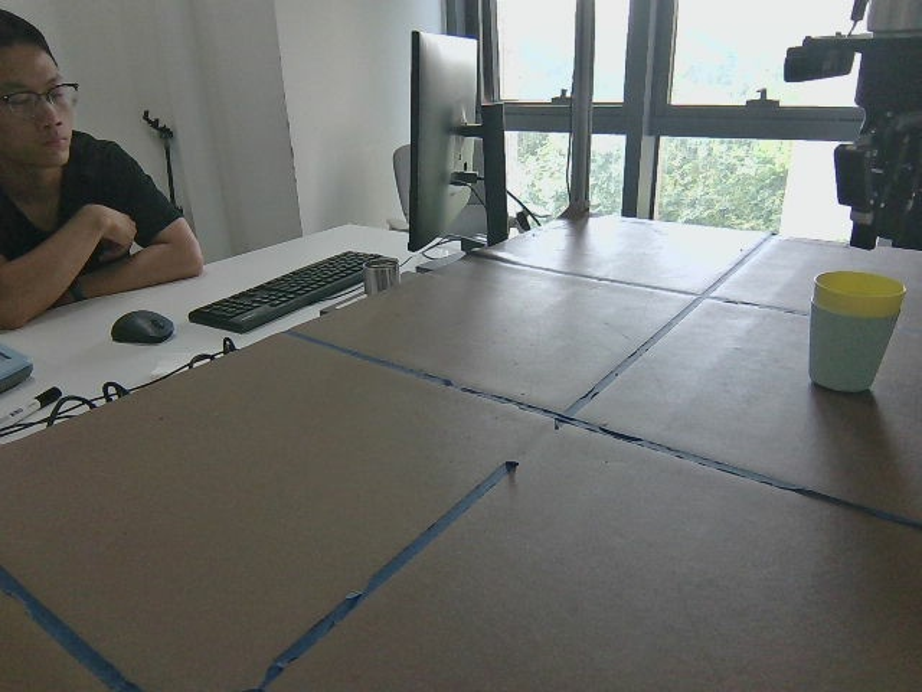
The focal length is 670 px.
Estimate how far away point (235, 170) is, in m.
2.328
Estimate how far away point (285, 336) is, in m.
0.828
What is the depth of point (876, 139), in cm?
50.9
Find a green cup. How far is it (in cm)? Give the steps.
Location: (856, 306)
Edge pixels: (847, 392), (861, 273)
Span in the image = sqrt((861 - 847)^2 + (392 - 273)^2) = 120 px
Physical span: about 11.7 cm
Distance = focal length * physical span / span in the image = 670 * 11.7 / 120 = 65.3 cm
